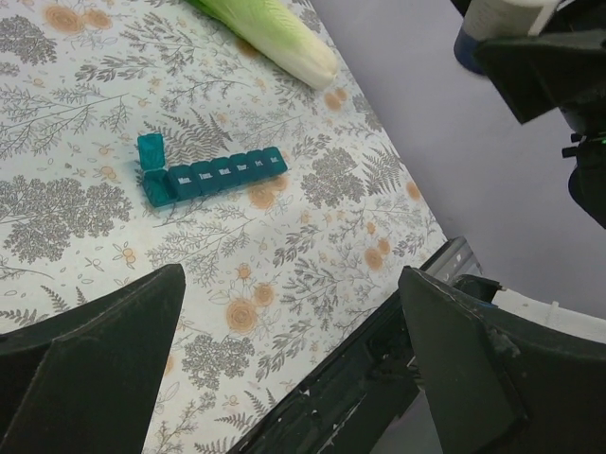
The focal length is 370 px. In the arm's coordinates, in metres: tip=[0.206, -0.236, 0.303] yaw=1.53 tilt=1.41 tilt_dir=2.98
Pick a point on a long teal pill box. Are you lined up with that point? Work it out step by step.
Long teal pill box: at (184, 182)
Going straight down, the gripper lands at: (120, 360)
Offset right in the picture ≈ 0.020 m
Offset up in the picture ≈ 0.196 m
Picture right, in the arm's axes = (cos(yaw), sin(yaw)) = (cos(1.53), sin(1.53)) = (0.041, 0.999)
Picture up, in the arm's axes = (-sin(yaw), cos(yaw)) = (-0.999, 0.041)
Move = offset right × picture right + offset up × picture up = 0.020 × (0.041, 0.999) + 0.196 × (-0.999, 0.041) = (-0.195, 0.028) m
Target = tip + move = (0.206, -0.236) + (-0.195, 0.028) = (0.011, -0.208) m
Distance to move = √((-0.195)² + 0.028²) = 0.197 m
Lined up (within 0.02 m)? 0.197 ≥ 0.02, so no
